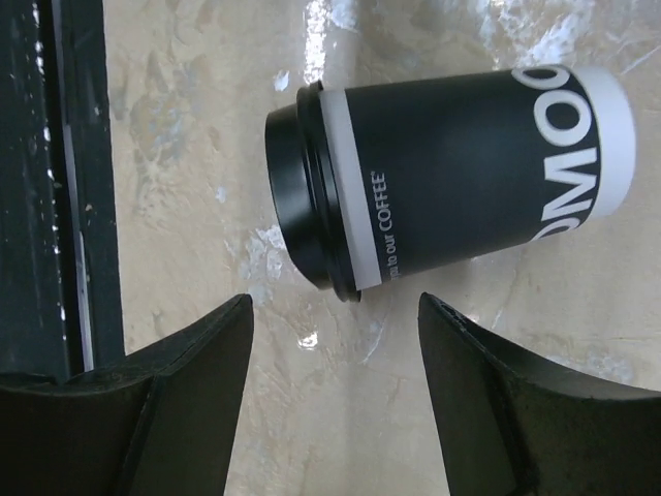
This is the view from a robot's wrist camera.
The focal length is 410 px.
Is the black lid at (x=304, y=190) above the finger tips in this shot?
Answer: yes
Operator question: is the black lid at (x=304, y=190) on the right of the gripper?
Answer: no
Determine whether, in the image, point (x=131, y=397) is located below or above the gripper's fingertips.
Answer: below
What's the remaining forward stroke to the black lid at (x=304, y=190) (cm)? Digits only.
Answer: 2.4
